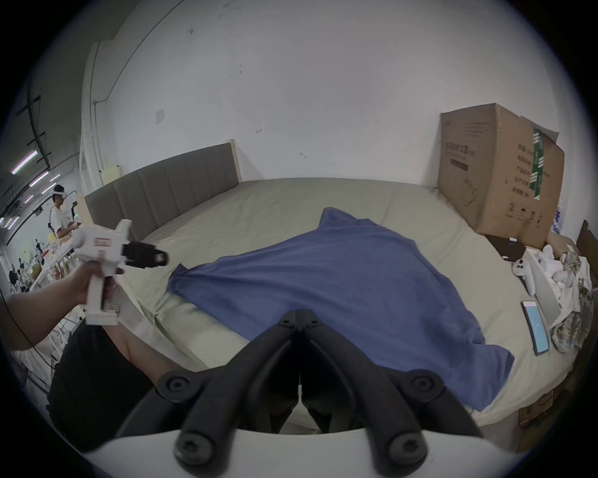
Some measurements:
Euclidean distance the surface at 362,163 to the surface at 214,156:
103cm
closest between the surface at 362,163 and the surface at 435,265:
the surface at 435,265
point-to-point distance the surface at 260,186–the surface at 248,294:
95cm
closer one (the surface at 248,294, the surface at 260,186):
the surface at 248,294
